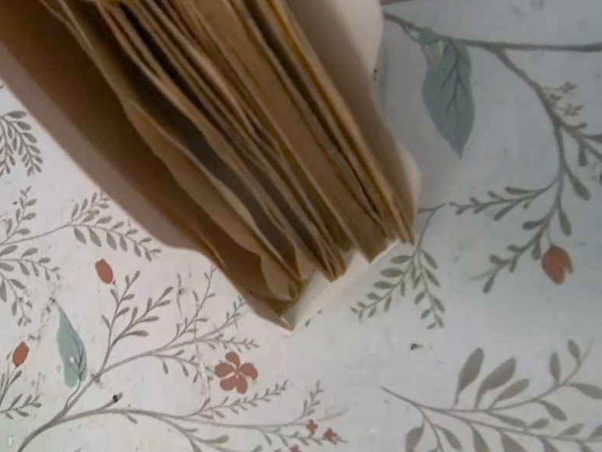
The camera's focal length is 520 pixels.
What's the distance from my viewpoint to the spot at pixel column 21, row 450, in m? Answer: 0.191
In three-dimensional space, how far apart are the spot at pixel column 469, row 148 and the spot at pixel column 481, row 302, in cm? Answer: 4.6
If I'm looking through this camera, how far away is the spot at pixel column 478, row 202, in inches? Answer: 7.1
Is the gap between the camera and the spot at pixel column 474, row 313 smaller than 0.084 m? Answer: no
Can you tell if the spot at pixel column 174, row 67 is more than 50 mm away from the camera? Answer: yes
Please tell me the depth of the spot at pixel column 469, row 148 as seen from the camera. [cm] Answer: 18.3
